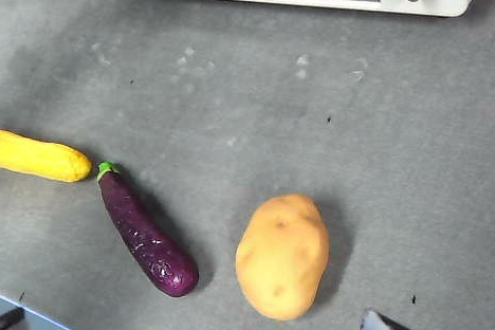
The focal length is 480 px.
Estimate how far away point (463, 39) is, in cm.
38.6
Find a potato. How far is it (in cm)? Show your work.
Position in the image: (283, 250)
Edges: (261, 313), (304, 195)
Size in pixels = √((304 - 261)² + (313 - 195)²) = 126 px
Physical size ≈ 9.0 cm
Distance from the camera = focal length · physical size / size in pixels = 480 · 9.0 / 126 = 34.3 cm
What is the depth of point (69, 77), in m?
0.54
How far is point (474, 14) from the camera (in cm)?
39.0
